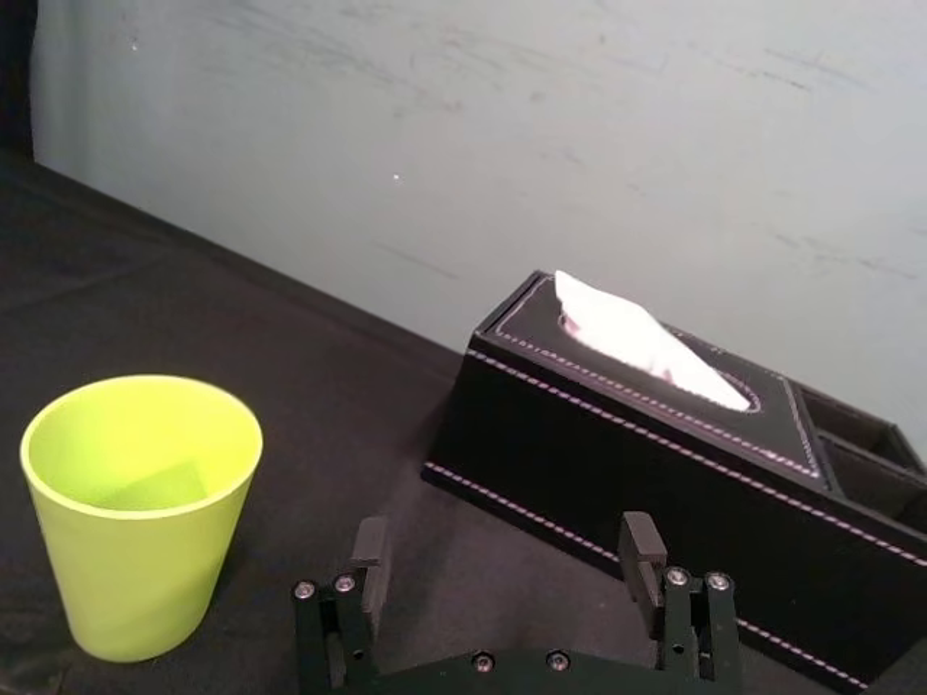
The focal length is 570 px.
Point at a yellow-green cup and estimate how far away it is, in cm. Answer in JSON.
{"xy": [139, 464], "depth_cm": 20.4}
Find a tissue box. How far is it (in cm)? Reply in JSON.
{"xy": [797, 495], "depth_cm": 24.4}
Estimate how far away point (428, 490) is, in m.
0.310
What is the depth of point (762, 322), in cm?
60.5
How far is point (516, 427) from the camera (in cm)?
28.2
